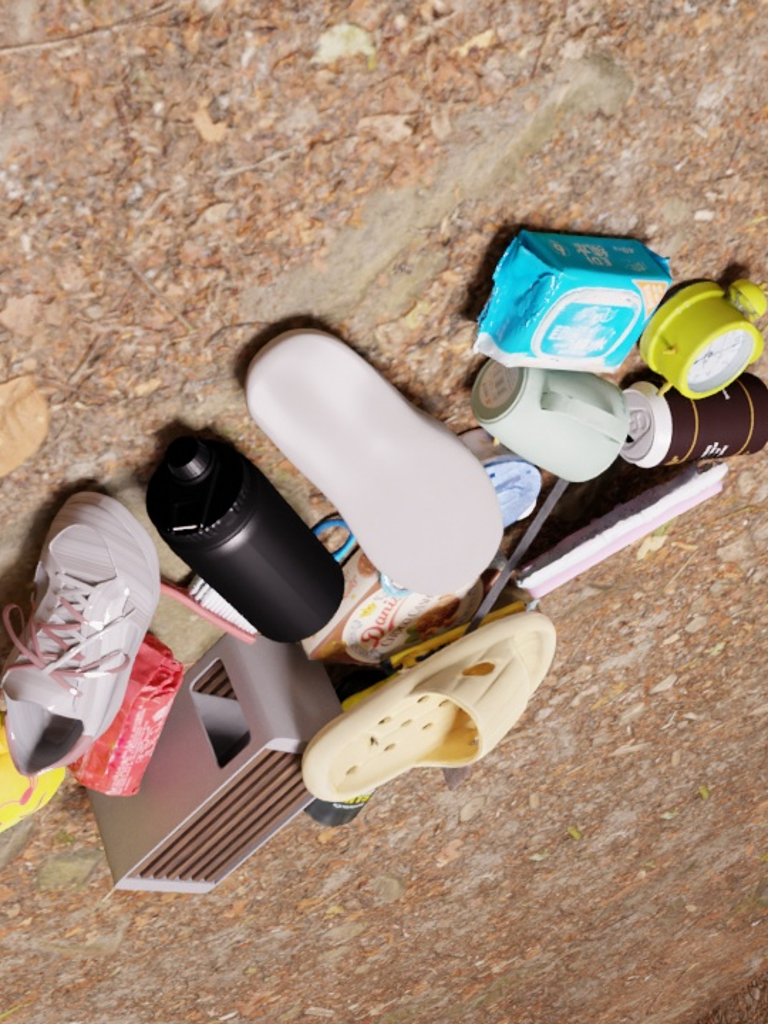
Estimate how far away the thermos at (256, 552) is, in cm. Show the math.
Edge pixels: (163, 457), (328, 622)
Real size across the view ≈ 17.4 cm
Size in the image = √((328 − 163)² + (622 − 457)²) = 233 px
Focal length ≈ 1310 px
Depth = focal length × real size / size in the image = 1310 × 17.4 / 233 = 97.8 cm
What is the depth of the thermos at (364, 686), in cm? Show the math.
Edge pixels: (371, 671), (331, 827)
Real size across the view ≈ 15.7 cm
Size in the image = √((371 − 331)² + (827 − 671)²) = 161 px
Depth = focal length × real size / size in the image = 1310 × 15.7 / 161 = 127.7 cm
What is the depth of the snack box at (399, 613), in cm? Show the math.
Edge pixels: (301, 643), (481, 578)
Real size across the view ≈ 17.0 cm
Size in the image = √((481 − 301)² + (643 − 578)²) = 191 px
Depth = focal length × real size / size in the image = 1310 × 17.0 / 191 = 116.6 cm
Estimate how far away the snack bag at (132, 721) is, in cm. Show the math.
Edge pixels: (171, 650), (91, 789)
Real size across the view ≈ 13.4 cm
Size in the image = √((171 − 91)² + (789 − 650)²) = 160 px
Depth = focal length × real size / size in the image = 1310 × 13.4 / 160 = 109.7 cm
